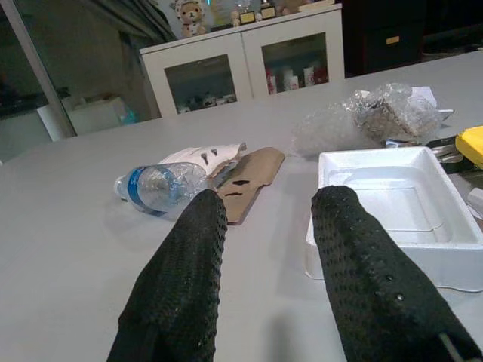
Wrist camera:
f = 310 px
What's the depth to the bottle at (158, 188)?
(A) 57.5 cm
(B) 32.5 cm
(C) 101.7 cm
B
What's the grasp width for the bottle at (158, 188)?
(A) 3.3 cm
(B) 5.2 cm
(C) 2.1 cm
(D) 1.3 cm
B
